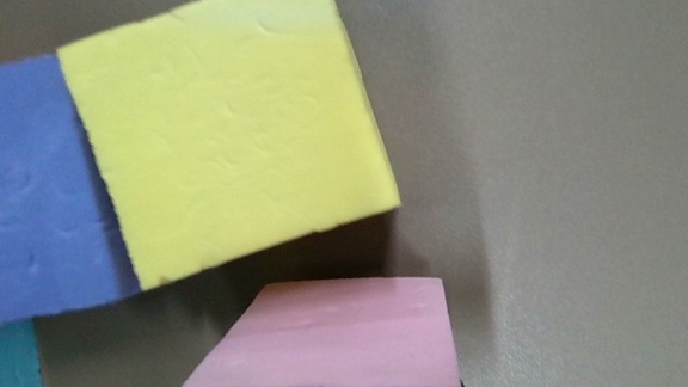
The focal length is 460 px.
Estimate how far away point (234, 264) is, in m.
0.17
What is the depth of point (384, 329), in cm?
12.0
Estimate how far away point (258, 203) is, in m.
0.11
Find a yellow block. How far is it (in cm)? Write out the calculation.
Position in the image: (223, 108)
Opposite edges: (100, 171), (360, 78)
Apparent size = sqrt((360 - 100)^2 + (171 - 78)^2) = 276 px
Physical size: about 6.4 cm
Depth = focal length * physical size / apparent size = 460 * 6.4 / 276 = 10.7 cm
